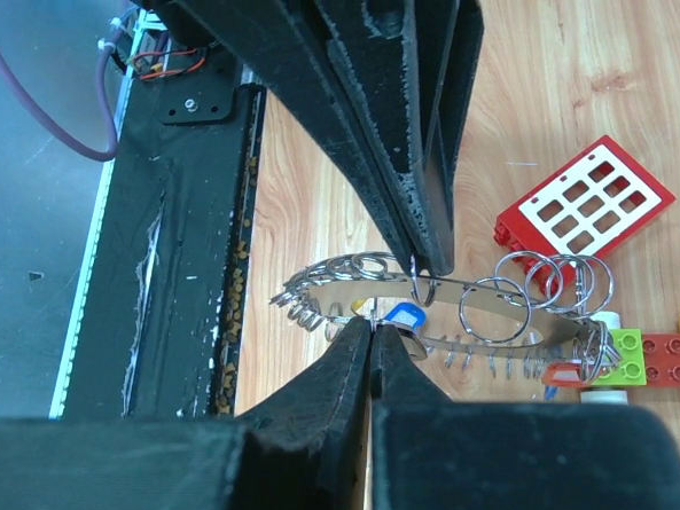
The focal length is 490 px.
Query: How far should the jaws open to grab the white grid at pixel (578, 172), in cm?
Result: 7.2 cm
